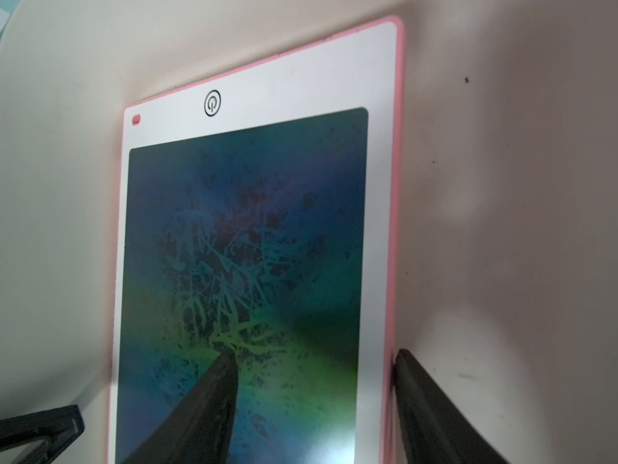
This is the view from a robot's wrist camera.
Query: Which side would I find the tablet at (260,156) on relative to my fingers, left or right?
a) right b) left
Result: b
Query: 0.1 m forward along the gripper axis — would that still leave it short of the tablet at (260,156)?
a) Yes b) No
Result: b
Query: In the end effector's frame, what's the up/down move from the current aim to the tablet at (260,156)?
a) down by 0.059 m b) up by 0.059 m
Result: b
